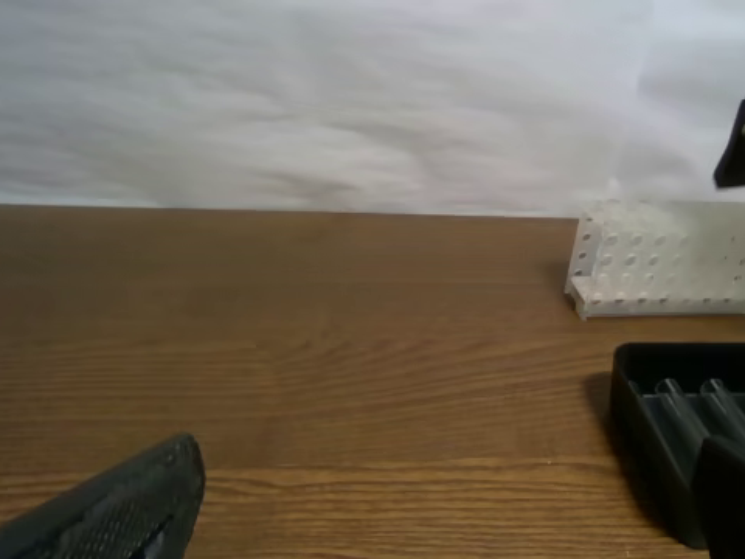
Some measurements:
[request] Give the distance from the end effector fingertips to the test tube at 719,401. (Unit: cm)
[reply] It measures 32.7cm.
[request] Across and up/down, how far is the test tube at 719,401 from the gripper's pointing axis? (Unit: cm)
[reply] It's 18.1cm right and 16.0cm down in the gripper's frame.
